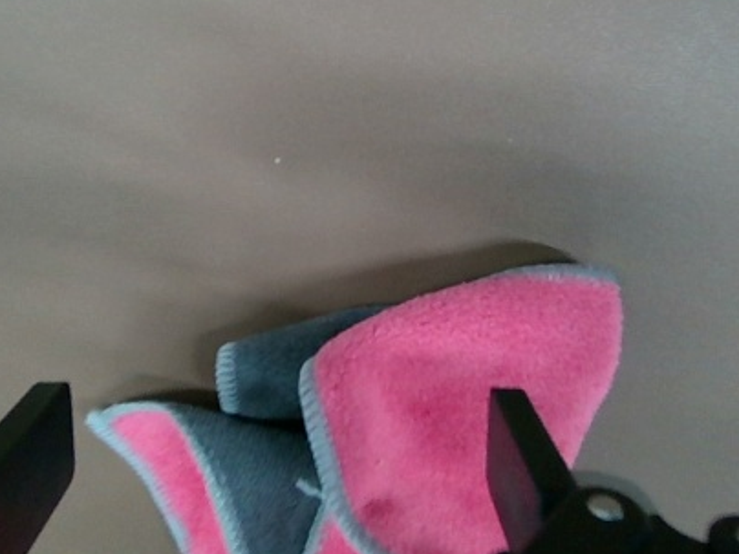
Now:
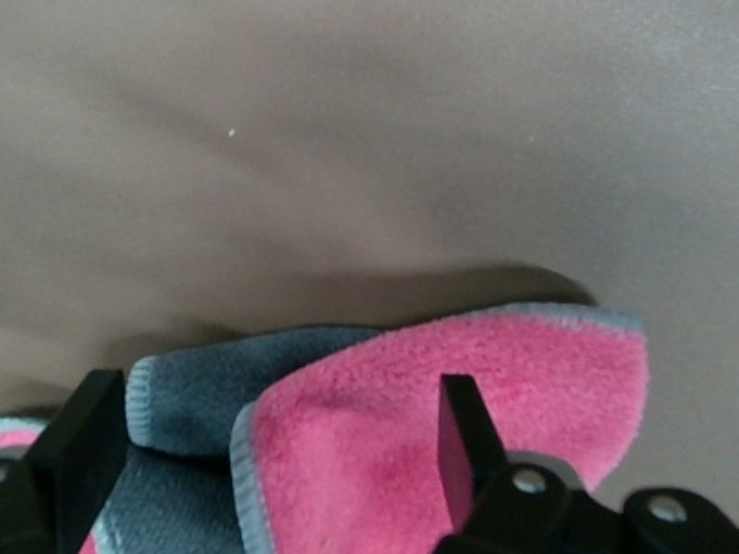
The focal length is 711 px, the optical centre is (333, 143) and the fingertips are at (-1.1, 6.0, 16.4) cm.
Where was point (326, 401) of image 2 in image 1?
[369, 347]
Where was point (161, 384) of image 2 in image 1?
[243, 360]
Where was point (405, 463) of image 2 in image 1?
[437, 400]
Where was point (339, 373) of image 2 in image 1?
[377, 326]
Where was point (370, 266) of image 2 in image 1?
[395, 251]
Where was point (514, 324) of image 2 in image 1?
[511, 282]
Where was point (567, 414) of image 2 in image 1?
[559, 347]
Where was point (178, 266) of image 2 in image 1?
[246, 267]
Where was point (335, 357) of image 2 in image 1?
[374, 316]
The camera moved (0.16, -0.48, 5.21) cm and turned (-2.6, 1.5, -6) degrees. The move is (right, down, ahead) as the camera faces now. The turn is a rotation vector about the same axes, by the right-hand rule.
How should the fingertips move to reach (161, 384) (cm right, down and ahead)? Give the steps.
In image 1: (243, 360)
Lens distortion: small
With the camera's turn undone = (243, 360) rotated by (2.6, -1.5, 6) degrees = (205, 315)
Parallax in y = 315 - 384 = -69 px
Pixels from centre = 315 - 143 = 172 px
Depth = (focal length * move down - pixels from centre * move ahead) / parallax = (711 * (-0.48) - 172 * 5.21) / (-69) = (-341.28 - 896.12) / (-69) = -1237.4 / (-69) = 17.9 cm
Right of the camera = (x - centre x) * depth / focal length = (161 - 333) * 17.9 / 711 = -4.3 cm
Down from the camera = (y - centre y) * depth / focal length = (384 - 143) * 17.9 / 711 = 6.1 cm
Offset = (right, down, depth) - fingertips = (-4.3, 6.1, 17.9) - (-1.1, 6.0, 16.4) = (-3.2, 0.1, 1.5) cm
Between the fingers? no
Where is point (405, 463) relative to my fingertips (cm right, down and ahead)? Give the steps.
In image 1: (437, 400)
Lens distortion: small
With the camera's turn undone = (437, 400) rotated by (2.6, -1.5, 6) degrees = (391, 372)
Parallax in y = 372 - 463 = -91 px
Pixels from centre = 372 - 143 = 229 px
Depth = (focal length * move down - pixels from centre * move ahead) / parallax = (711 * (-0.48) - 229 * 5.21) / (-91) = (-341.28 - 1193.09) / (-91) = -1534.37 / (-91) = 16.9 cm
Right of the camera = (x - centre x) * depth / focal length = (405 - 333) * 16.9 / 711 = 1.7 cm
Down from the camera = (y - centre y) * depth / focal length = (463 - 143) * 16.9 / 711 = 7.6 cm
Offset = (right, down, depth) - fingertips = (1.7, 7.6, 16.9) - (-1.1, 6.0, 16.4) = (2.8, 1.6, 0.5) cm
Between the fingers? maybe
